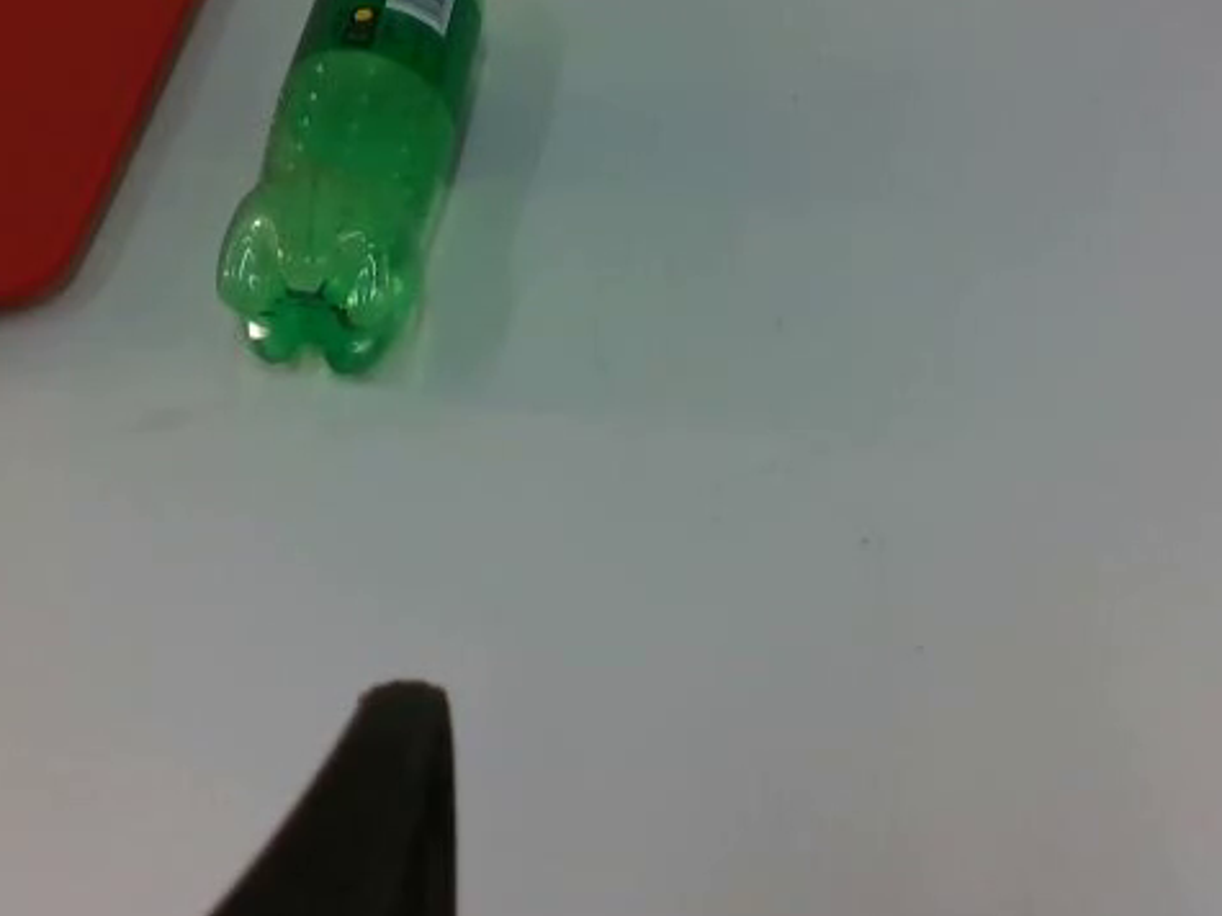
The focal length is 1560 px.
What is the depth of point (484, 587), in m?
0.455
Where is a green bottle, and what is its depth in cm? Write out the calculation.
Pixel: (325, 240)
Opposite edges: (284, 90), (458, 136)
Span in pixels = sqrt((458 - 284)^2 + (136 - 90)^2) = 180 px
Actual span: about 6.1 cm
Depth = focal length * actual span / span in pixels = 1560 * 6.1 / 180 = 52.9 cm
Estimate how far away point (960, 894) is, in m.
0.393
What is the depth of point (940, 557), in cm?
45.7
